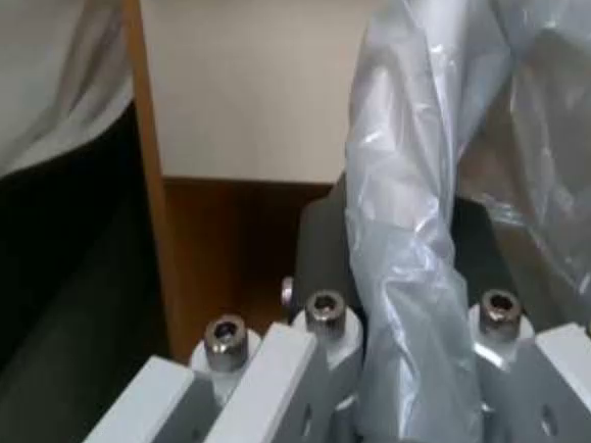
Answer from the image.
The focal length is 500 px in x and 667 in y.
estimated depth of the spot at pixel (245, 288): 647 mm
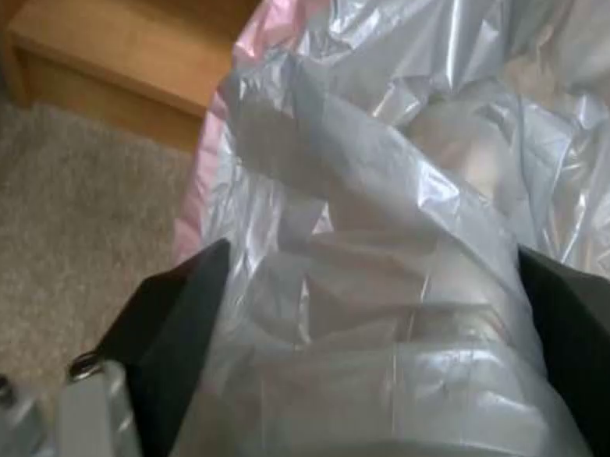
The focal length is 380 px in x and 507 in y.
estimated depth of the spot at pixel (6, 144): 374 mm
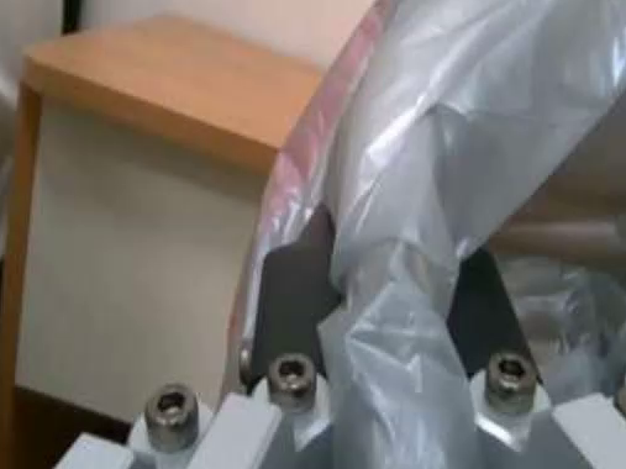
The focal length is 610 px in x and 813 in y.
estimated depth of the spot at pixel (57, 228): 357 mm
